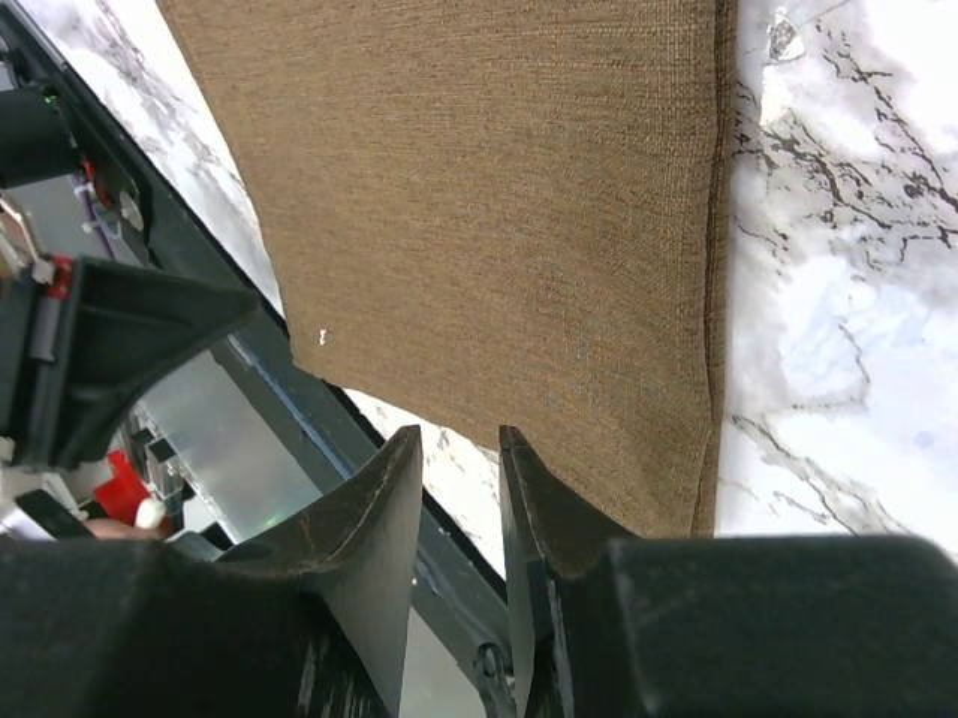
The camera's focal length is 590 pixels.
Straight-line distance, gripper fingertips to the cloth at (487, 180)? Round it. Spell it out.
Nine centimetres
